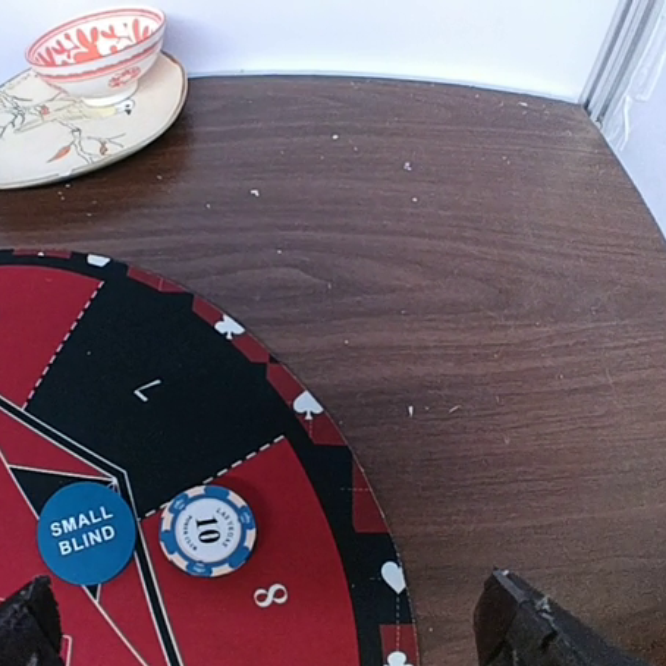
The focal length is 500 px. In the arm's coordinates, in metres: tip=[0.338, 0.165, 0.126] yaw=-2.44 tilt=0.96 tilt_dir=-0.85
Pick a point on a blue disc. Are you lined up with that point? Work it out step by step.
Blue disc: pixel (87, 527)
Where the gripper would land if it went straight down: (279, 617)
Offset right in the image ≈ -0.086 m
Offset up in the image ≈ 0.037 m
Image right, in the arm's axes = (cos(yaw), sin(yaw)) = (cos(-2.44), sin(-2.44)) = (-0.764, -0.645)
Image up, in the arm's axes = (-sin(yaw), cos(yaw)) = (0.645, -0.764)
Move = offset right × image right + offset up × image up = -0.086 × (-0.764, -0.645) + 0.037 × (0.645, -0.764) = (0.090, 0.027) m
Target = tip + move = (0.338, 0.165) + (0.090, 0.027) = (0.428, 0.192) m
Distance to move = √(0.090² + 0.027²) = 0.094 m
Lined up (within 0.02 m)? 0.094 ≥ 0.02, so no
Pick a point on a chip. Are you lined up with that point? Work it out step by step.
Chip: pixel (207, 524)
Where the gripper would land if it went straight down: (279, 617)
Offset right in the image ≈ -0.030 m
Offset up in the image ≈ 0.041 m
Image right, in the arm's axes = (cos(yaw), sin(yaw)) = (cos(-2.44), sin(-2.44)) = (-0.764, -0.645)
Image up, in the arm's axes = (-sin(yaw), cos(yaw)) = (0.645, -0.764)
Move = offset right × image right + offset up × image up = -0.030 × (-0.764, -0.645) + 0.041 × (0.645, -0.764) = (0.049, -0.012) m
Target = tip + move = (0.338, 0.165) + (0.049, -0.012) = (0.387, 0.153) m
Distance to move = √(0.049² + (-0.012)²) = 0.050 m
Lined up (within 0.02 m)? 0.050 ≥ 0.02, so no
